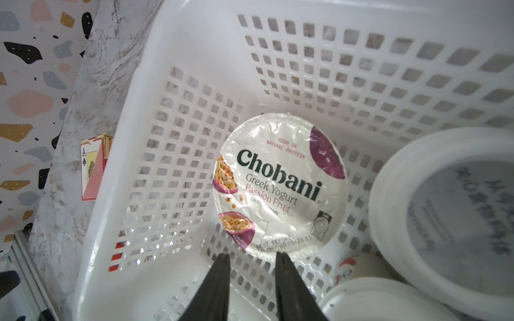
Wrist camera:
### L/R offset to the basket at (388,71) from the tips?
Right 68 millimetres

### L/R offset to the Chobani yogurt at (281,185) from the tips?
Right 17 millimetres

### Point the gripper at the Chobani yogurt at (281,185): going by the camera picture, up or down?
Up

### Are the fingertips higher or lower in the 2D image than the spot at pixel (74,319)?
Higher

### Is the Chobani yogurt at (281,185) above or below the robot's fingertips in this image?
Above

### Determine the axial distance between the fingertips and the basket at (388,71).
38 millimetres

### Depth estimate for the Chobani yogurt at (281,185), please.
115 millimetres

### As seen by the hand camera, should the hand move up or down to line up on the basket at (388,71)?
Up

